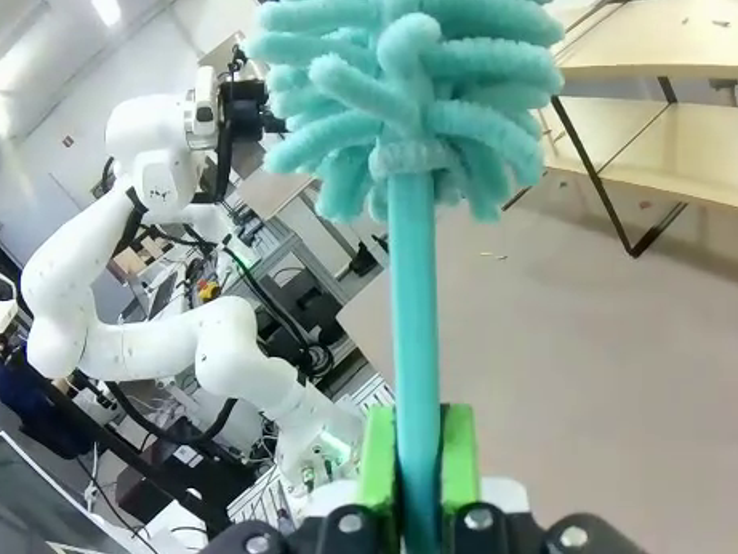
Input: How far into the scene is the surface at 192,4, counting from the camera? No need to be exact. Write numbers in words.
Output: five hundred seventy-four centimetres
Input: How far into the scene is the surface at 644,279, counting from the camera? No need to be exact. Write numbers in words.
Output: seventy-nine centimetres
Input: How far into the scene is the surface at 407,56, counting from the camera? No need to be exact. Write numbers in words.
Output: ten centimetres
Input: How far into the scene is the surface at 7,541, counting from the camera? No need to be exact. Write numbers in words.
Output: three hundred eight centimetres
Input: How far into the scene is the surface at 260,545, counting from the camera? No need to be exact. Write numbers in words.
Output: nine centimetres
